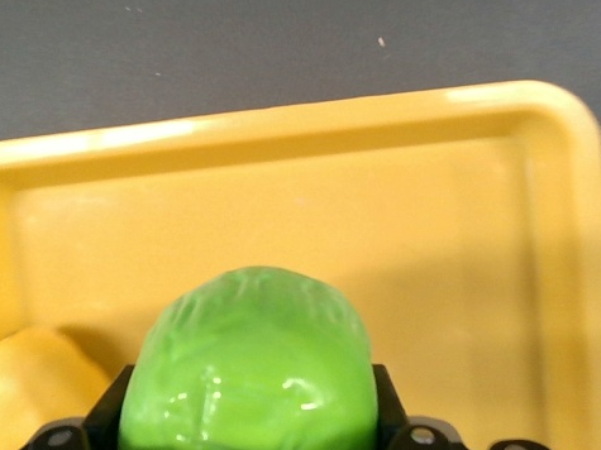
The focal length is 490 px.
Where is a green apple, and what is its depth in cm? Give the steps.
Pixel: (249, 402)
Edges: (125, 393), (375, 393)
Span in pixels = 375 - 125 = 250 px
True span ≈ 6.3 cm
Distance from the camera = focal length * true span / span in pixels = 490 * 6.3 / 250 = 12.3 cm
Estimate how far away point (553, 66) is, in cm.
25.7
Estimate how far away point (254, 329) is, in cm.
12.6
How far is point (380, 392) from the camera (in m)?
0.13
